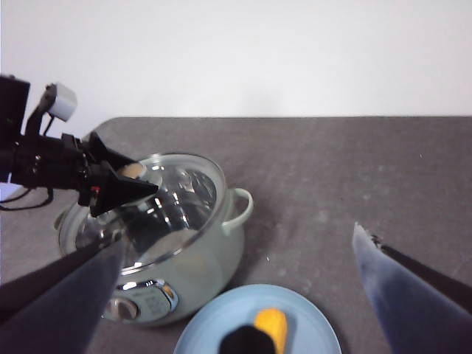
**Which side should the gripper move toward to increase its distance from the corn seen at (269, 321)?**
left

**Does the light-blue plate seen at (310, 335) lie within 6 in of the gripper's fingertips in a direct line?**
Nope.

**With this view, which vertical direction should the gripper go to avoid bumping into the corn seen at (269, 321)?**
up

